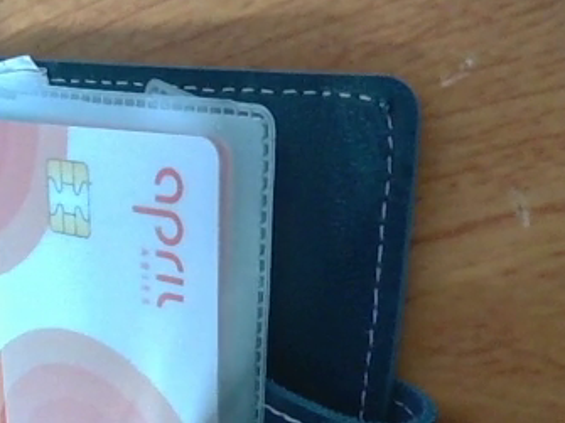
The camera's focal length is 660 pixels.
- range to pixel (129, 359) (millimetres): 95
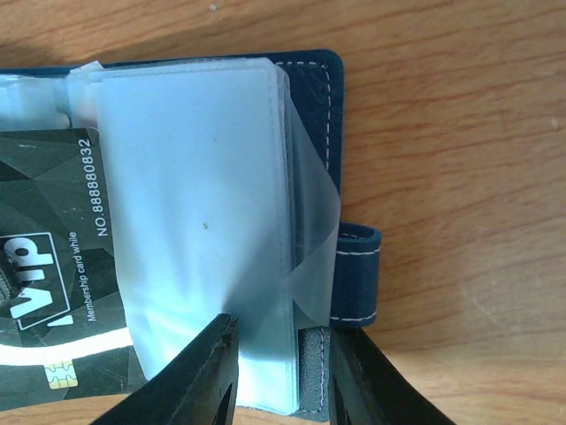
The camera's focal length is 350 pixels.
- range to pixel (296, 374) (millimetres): 94
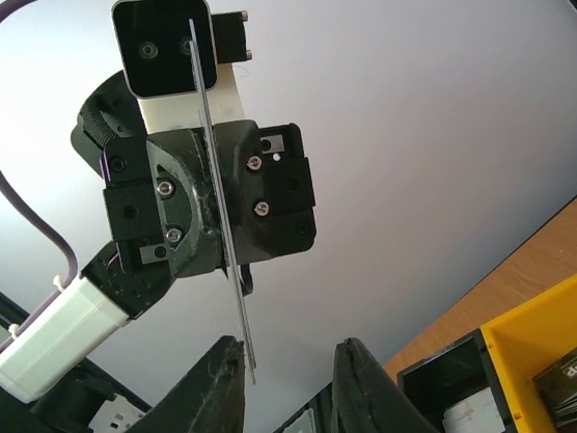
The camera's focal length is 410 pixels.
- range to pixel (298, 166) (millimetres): 214
